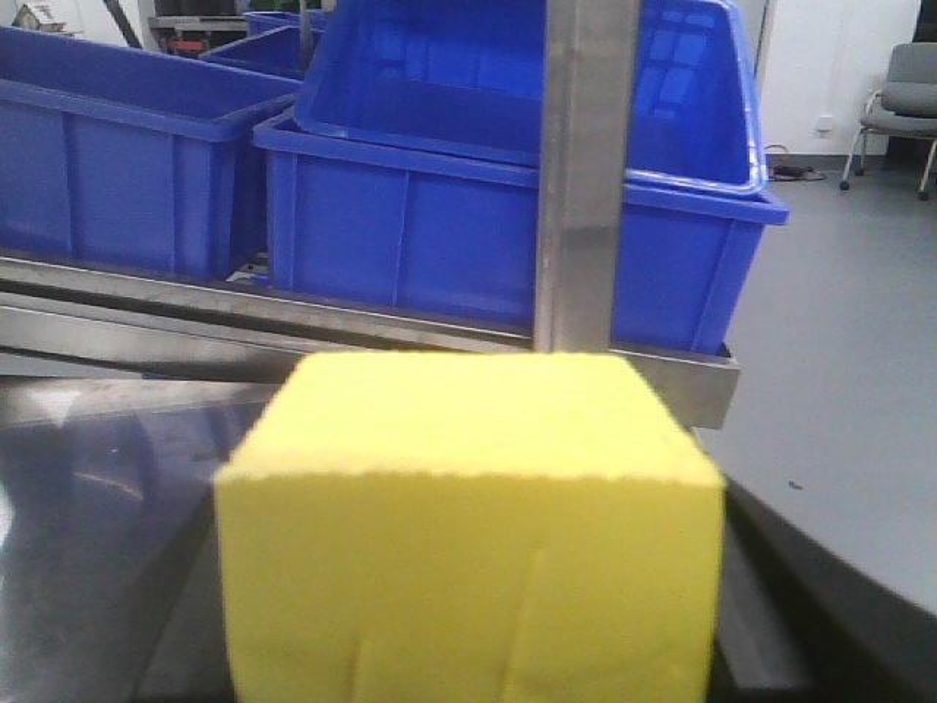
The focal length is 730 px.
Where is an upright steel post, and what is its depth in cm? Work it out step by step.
Location: (587, 161)
Edges: (540, 173), (622, 177)
Size in the image = √((622 - 540)² + (177 - 173)²) = 82 px
True size ≈ 6.3 cm
Depth = focal length · true size / size in the image = 730 · 6.3 / 82 = 56.1 cm
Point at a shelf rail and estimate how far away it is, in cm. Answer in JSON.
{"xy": [293, 317], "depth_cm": 67.0}
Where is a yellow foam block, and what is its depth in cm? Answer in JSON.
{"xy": [469, 527], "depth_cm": 7.3}
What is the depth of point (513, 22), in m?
0.881
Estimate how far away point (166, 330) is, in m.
0.642
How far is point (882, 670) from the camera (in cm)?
6.5
